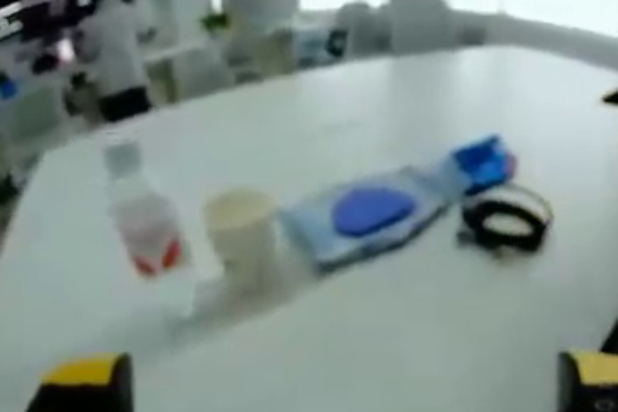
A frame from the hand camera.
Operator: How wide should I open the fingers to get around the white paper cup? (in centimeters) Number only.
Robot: 5.9
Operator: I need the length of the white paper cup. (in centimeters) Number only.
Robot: 10.3
